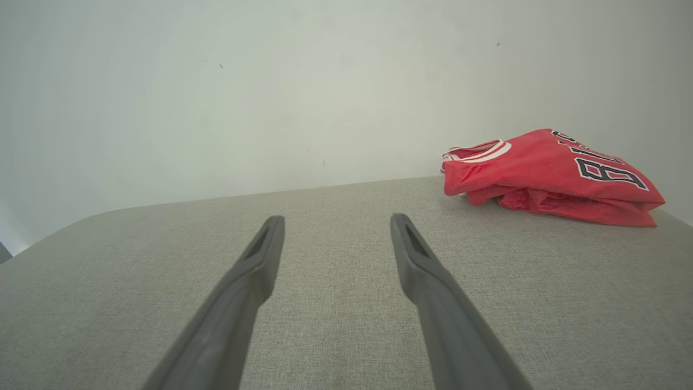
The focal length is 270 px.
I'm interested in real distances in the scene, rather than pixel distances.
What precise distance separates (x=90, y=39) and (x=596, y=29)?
106.5 centimetres

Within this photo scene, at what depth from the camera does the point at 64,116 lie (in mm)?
645

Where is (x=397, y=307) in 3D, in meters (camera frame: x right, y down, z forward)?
(0.043, 0.077, 0.222)

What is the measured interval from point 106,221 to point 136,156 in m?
0.33

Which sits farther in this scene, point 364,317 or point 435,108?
point 435,108

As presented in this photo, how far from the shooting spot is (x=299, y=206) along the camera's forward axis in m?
0.41

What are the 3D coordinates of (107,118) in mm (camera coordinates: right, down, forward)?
(-592, -239, 642)

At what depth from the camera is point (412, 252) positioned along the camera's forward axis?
0.298ft

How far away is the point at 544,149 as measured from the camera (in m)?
0.31

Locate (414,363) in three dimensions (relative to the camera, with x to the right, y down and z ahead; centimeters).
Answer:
(4.6, 10.1, 18.1)

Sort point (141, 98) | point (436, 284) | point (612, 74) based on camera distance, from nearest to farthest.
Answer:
point (436, 284) < point (612, 74) < point (141, 98)

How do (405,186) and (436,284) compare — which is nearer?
(436,284)

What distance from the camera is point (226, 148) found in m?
0.66

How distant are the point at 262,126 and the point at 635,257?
65.7 centimetres

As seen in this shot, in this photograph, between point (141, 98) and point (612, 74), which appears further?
point (141, 98)

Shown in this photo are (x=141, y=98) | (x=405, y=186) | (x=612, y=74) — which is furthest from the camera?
(x=141, y=98)

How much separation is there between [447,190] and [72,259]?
0.48m

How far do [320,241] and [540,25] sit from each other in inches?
23.56

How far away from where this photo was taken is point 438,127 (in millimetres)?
598

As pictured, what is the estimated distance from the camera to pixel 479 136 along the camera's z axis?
1.962 feet

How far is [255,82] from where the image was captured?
1.925 ft

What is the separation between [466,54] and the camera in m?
0.53

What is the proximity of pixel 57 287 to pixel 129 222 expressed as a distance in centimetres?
14.9
